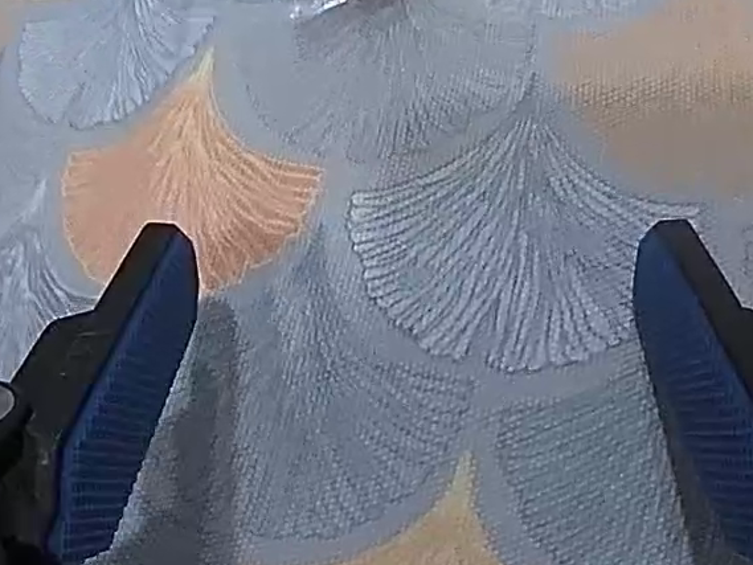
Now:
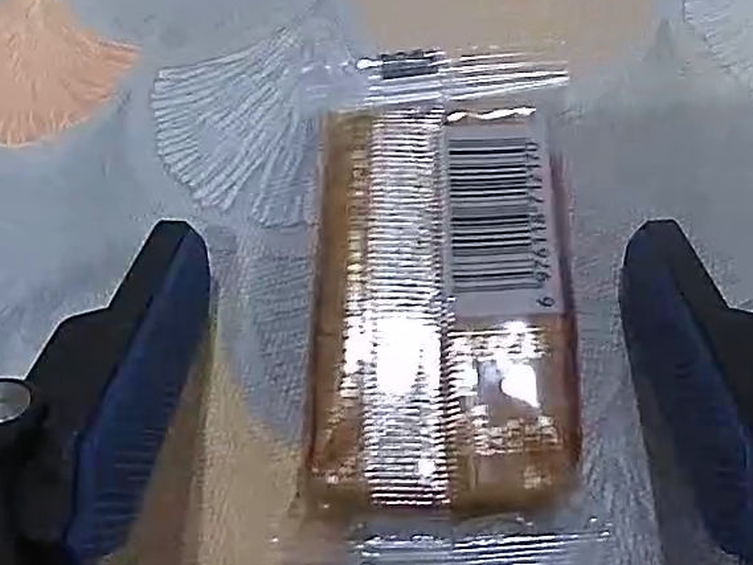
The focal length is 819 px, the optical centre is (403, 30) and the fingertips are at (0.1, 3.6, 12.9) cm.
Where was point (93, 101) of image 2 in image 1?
[279, 236]
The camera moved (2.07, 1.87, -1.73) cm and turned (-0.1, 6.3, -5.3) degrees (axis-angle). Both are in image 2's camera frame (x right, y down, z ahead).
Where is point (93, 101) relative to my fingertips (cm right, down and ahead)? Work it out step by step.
Same point in image 1: (279, 236)
Lens distortion: large, but it mostly cancels out here
Corrected for the turn = (279, 236) rotated by (0.1, -6.3, 5.3) degrees = (166, 223)
Parallax in y = 223 - 101 = 122 px
Pixels from centre = 223 - 30 = 193 px
Depth = (focal length × move down - pixels from centre × move ahead) / parallax = (819 × 1.87 - 193 × (-1.73)) / 122 = (1531.53 - (-333.89)) / 122 = 1865.42 / 122 = 15.3 cm
Right of the camera ≈ -6.1 cm
Down from the camera ≈ 1.4 cm
From the fingertips = (right, down, depth) - fingertips = (-6.1, 1.4, 15.3) - (0.1, 3.6, 12.9) = (-6.2, -2.2, 2.4) cm
If I closed now, would that point be between the fingertips? no
